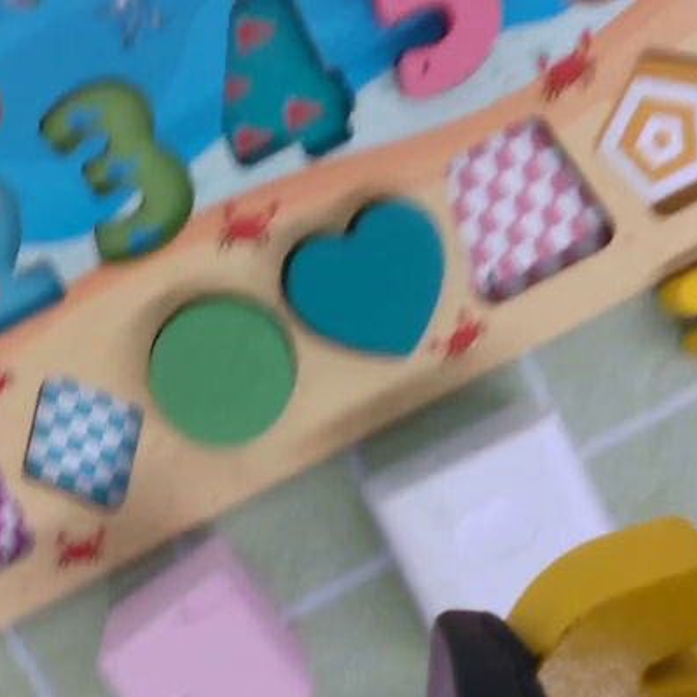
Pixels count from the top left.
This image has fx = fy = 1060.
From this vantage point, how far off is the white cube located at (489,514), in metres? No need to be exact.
The camera is 0.24 metres from the white cube located at (489,514).
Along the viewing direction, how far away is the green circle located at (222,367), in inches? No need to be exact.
It's 10 inches away.
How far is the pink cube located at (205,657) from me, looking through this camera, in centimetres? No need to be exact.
Around 23 centimetres.
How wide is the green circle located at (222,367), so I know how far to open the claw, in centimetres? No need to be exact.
3 centimetres
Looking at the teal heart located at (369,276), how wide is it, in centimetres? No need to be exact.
I'd put it at 4 centimetres.
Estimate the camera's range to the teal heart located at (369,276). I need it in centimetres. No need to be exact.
I'd say 25 centimetres.
